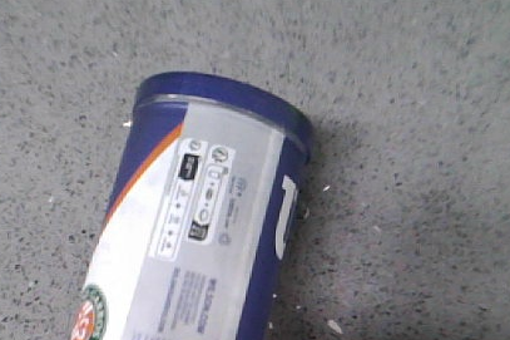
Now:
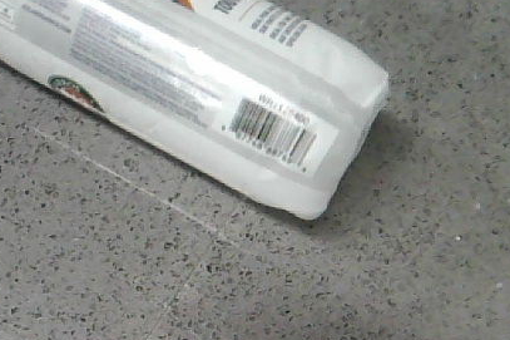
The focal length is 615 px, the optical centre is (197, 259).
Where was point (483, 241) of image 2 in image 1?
out of view
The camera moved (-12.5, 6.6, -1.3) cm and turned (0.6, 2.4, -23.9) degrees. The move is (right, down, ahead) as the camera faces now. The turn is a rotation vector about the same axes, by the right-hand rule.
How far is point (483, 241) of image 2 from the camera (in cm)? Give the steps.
In image 1: out of view, so can't triangulate
Estimated depth ≈ 28.7 cm
